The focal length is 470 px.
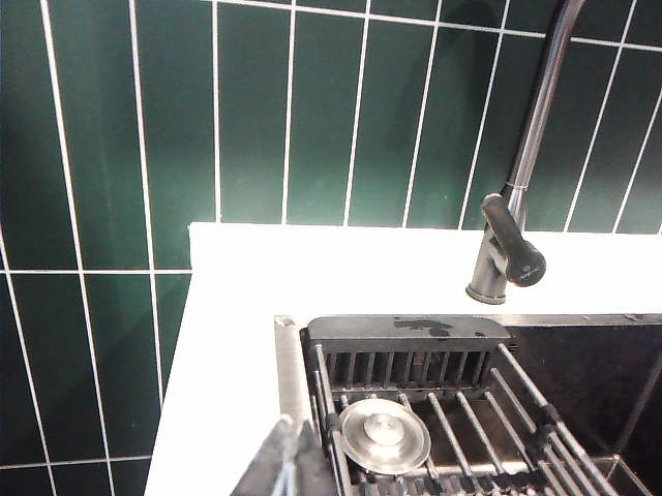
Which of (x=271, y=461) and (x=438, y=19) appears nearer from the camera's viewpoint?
(x=271, y=461)

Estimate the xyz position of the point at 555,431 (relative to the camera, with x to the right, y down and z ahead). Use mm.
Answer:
(182, 154, 398)

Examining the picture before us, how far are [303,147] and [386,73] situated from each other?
0.397ft

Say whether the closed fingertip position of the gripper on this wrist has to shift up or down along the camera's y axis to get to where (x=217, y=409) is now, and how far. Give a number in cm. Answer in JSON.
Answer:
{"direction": "down", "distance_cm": 8.5}

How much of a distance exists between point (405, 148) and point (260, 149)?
17.0cm

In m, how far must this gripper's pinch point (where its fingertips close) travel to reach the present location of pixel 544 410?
0.377

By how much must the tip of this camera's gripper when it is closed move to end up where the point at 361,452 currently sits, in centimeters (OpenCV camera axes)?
(2.8, 13.7, 31.0)

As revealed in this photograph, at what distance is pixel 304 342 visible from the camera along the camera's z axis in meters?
0.462

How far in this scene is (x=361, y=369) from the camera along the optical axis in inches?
18.77

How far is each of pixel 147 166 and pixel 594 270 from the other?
60.9 centimetres

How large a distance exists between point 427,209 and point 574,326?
21.4 centimetres

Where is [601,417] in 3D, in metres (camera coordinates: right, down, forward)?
(0.328, 0.212, 0.591)

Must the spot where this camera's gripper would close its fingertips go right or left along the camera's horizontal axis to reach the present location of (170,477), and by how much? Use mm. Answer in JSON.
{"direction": "left", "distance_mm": 100}

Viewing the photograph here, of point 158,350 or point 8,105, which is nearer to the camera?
point 8,105

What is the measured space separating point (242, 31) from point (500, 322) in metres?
0.408

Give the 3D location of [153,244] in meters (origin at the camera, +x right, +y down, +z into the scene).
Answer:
(-0.216, -0.006, 0.547)

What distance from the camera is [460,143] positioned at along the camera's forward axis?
56.5cm

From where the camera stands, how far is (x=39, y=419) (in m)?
0.618

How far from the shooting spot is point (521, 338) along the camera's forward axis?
20.48 inches

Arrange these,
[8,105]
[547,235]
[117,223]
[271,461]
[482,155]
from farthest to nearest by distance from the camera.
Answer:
[547,235], [482,155], [117,223], [8,105], [271,461]

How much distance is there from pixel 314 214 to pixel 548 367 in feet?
1.068

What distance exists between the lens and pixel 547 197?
2.045 feet

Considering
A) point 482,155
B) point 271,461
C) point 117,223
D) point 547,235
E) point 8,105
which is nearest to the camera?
point 271,461

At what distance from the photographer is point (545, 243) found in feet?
2.132

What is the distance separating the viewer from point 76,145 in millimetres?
488

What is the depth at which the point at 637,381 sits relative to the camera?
1.886 ft

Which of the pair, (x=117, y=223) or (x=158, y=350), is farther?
(x=158, y=350)
